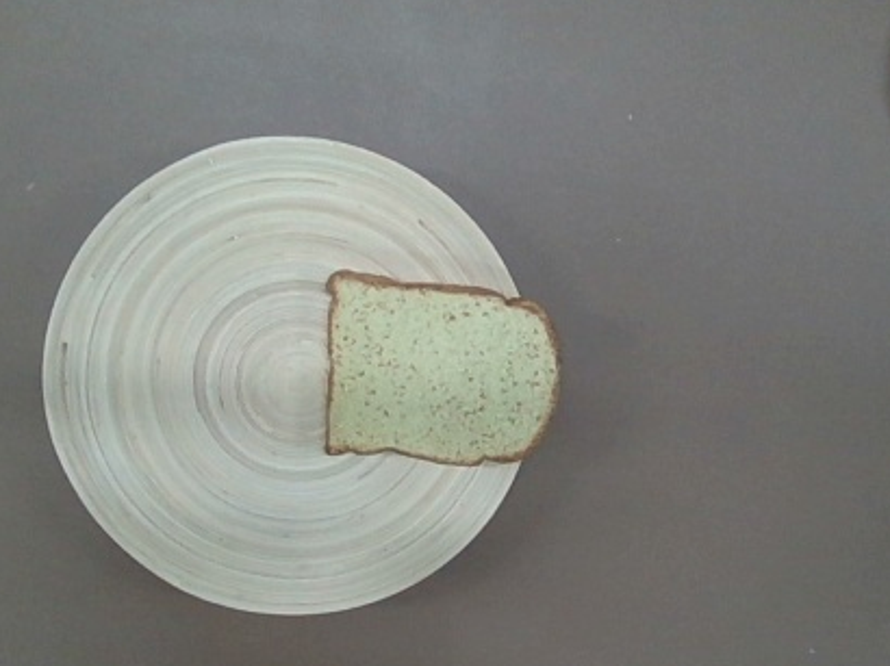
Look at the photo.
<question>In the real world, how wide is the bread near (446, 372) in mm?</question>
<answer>140</answer>
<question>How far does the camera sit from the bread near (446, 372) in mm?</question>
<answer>513</answer>
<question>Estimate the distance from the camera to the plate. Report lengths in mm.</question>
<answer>535</answer>
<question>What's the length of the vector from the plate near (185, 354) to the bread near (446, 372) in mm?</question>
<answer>167</answer>
